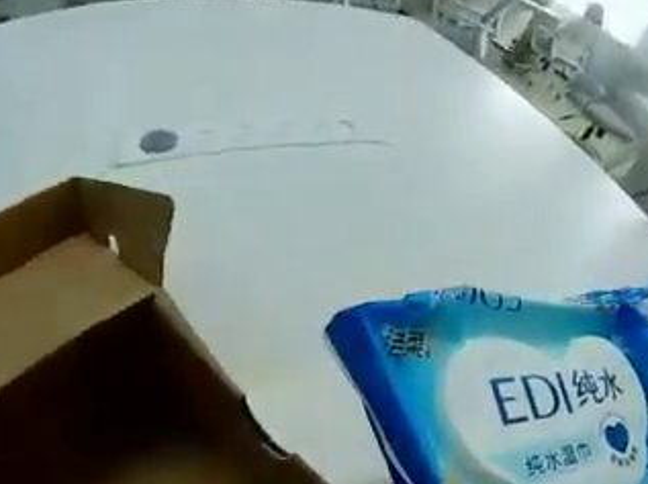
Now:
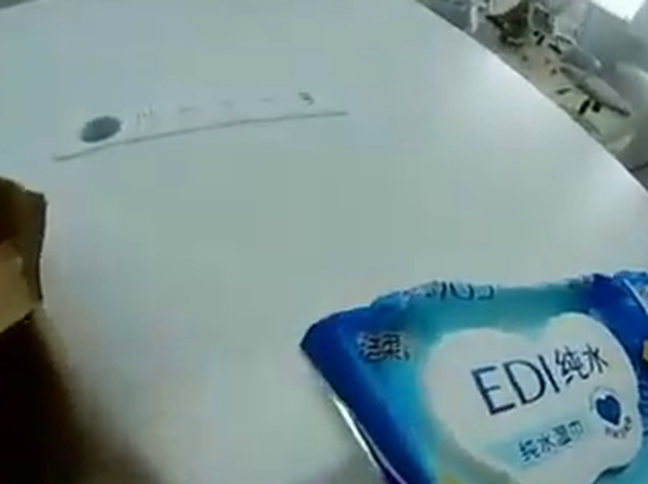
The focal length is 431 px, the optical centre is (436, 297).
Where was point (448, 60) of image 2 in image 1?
[462, 87]
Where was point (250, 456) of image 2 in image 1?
[309, 432]
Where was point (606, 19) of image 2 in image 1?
[610, 45]
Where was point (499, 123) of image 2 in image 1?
[512, 152]
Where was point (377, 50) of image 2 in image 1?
[399, 79]
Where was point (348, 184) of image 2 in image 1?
[383, 205]
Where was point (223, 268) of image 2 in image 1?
[280, 273]
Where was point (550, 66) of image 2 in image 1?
[554, 91]
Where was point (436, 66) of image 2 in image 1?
[453, 96]
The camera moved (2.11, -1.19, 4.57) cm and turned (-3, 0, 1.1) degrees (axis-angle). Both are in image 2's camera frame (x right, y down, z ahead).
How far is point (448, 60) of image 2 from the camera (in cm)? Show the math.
In image 1: (462, 87)
Lens distortion: too large to triangulate
Depth by eye ≈ 62.4 cm
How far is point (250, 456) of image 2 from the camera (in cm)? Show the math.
In image 1: (309, 432)
Lens distortion: too large to triangulate
Depth by eye ≈ 18.9 cm
